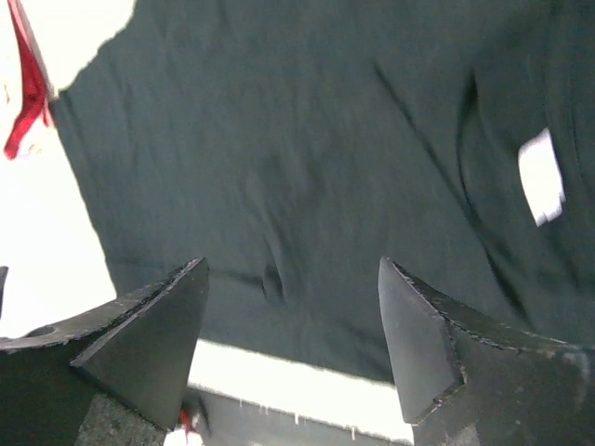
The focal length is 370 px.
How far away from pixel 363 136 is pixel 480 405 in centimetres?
21.5

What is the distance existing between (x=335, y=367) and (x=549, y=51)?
29.3cm

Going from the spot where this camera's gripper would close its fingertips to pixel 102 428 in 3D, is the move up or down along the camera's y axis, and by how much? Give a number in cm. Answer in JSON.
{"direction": "down", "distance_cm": 2.4}

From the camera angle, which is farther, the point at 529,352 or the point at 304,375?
the point at 304,375

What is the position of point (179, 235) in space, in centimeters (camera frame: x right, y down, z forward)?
(-15.4, 1.8, 45.0)

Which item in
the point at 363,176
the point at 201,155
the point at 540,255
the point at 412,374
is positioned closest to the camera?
the point at 412,374

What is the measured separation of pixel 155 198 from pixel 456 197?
1.209 ft

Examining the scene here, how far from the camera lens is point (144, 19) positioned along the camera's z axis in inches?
14.61

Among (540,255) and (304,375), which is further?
(304,375)

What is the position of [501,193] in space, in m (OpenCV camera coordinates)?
(0.114, -0.016, 0.211)

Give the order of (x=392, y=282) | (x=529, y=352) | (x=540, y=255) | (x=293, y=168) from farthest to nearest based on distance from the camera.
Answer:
(x=293, y=168) → (x=540, y=255) → (x=392, y=282) → (x=529, y=352)

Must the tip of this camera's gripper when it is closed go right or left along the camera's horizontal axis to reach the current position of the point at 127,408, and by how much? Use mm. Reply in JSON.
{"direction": "left", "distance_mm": 35}

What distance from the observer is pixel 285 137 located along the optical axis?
0.300 meters

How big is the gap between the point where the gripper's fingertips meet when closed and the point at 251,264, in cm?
23.6

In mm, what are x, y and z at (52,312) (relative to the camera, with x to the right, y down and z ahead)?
(-530, 192, 759)

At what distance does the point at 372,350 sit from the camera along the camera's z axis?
12.19 inches

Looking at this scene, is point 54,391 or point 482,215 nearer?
point 54,391

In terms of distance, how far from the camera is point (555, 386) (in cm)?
4.7

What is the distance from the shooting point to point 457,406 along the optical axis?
69 mm

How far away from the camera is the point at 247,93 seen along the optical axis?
312 millimetres

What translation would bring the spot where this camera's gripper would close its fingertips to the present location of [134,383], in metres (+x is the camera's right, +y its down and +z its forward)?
(-0.035, 0.020, -0.064)

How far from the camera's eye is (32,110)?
56.8 centimetres

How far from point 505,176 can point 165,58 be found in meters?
0.332

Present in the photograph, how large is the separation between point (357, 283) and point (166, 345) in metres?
0.212

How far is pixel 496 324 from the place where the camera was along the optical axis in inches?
3.19

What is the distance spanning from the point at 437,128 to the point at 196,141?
24.6 centimetres

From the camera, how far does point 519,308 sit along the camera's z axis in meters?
0.224
